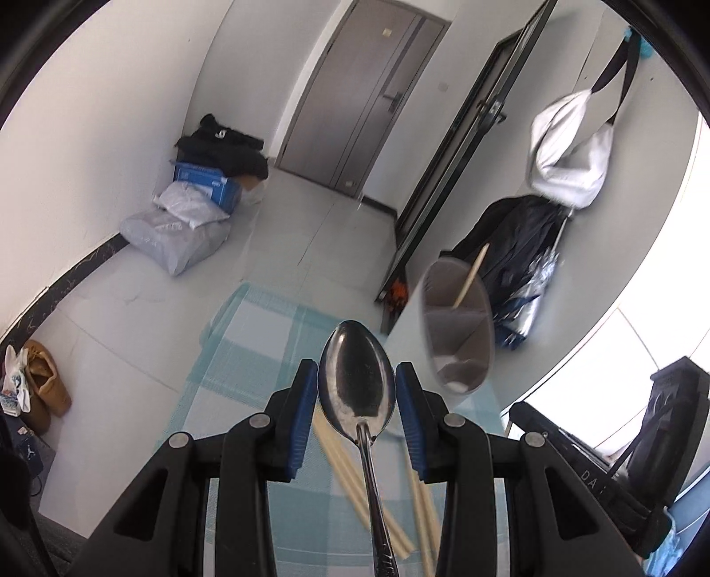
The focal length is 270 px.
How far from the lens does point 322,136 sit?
212.2 centimetres

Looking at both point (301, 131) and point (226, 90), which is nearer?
point (226, 90)

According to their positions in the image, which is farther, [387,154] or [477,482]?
[387,154]

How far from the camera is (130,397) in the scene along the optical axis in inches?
19.47

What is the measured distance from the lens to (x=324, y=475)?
0.225 m

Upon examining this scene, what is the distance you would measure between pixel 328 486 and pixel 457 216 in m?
1.103

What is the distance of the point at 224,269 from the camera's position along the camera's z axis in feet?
3.316

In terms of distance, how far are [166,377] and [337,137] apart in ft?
7.553

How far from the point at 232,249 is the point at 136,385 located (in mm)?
758

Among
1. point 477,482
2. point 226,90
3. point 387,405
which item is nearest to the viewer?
point 477,482

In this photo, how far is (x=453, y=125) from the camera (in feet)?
5.686

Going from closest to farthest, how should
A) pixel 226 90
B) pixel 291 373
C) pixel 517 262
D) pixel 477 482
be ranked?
1. pixel 477 482
2. pixel 291 373
3. pixel 517 262
4. pixel 226 90

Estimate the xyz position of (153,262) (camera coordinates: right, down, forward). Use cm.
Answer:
(-77.9, -15.8, 84.7)

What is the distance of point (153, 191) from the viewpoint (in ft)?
2.885

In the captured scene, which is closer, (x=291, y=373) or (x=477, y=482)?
(x=477, y=482)

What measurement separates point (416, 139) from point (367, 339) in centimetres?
247.0

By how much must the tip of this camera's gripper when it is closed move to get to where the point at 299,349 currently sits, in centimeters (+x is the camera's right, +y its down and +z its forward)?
(-6.9, 2.3, 20.7)

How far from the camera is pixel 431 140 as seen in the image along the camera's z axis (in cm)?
203.2

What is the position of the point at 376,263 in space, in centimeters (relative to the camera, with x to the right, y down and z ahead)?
(13.1, -23.2, 160.4)

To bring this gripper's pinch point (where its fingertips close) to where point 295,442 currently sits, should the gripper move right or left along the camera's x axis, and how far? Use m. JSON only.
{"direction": "left", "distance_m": 0.017}

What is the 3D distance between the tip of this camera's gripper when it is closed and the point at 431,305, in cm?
16.7

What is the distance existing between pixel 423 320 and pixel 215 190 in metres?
1.197

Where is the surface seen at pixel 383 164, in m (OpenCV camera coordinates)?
(0.264, -1.248, 2.242)

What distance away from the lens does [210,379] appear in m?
0.248

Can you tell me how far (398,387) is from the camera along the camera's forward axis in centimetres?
11.4

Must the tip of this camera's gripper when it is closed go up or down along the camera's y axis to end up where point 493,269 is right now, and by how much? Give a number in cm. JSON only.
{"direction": "up", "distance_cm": 10.4}

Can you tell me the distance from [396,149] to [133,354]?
238.6cm
